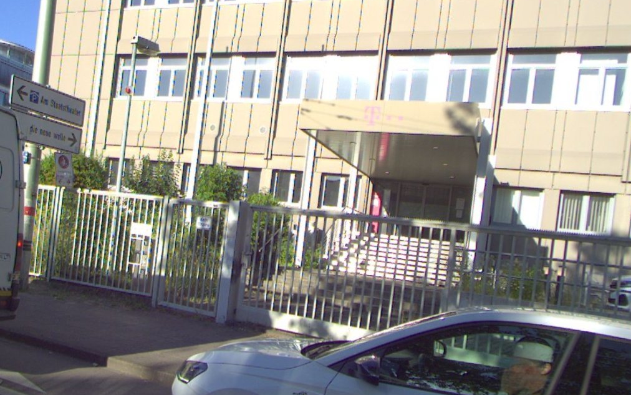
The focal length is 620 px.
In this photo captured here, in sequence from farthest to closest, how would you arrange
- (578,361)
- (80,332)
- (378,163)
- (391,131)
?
(378,163), (391,131), (80,332), (578,361)

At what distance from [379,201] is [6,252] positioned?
71.4 feet

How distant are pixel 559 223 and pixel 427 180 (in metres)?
5.19

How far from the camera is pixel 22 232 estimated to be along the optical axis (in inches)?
242

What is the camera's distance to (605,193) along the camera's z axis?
24985mm

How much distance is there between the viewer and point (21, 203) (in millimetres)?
6164

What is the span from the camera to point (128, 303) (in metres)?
10.7

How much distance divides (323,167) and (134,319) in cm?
1911

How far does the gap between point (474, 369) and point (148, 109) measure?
28.7m

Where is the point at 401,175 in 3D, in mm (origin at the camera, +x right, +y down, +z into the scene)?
(3267, -819, 25186)

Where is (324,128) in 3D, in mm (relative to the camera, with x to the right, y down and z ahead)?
(181, -1860, 17773)

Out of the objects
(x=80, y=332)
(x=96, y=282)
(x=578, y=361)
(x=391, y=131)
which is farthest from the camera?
(x=391, y=131)

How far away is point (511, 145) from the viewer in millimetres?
26133

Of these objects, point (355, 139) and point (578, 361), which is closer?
point (578, 361)

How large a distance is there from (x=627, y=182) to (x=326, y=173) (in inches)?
443

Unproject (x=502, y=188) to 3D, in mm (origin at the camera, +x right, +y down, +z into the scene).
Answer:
(7257, -299, 26260)

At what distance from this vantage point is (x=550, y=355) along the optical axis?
134 inches

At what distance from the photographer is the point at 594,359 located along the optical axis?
313cm

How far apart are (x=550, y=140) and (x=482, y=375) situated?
74.7 feet

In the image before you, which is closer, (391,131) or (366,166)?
(391,131)

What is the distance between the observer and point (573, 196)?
96.4ft

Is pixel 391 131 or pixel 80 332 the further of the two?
pixel 391 131

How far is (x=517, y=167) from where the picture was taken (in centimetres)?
2583
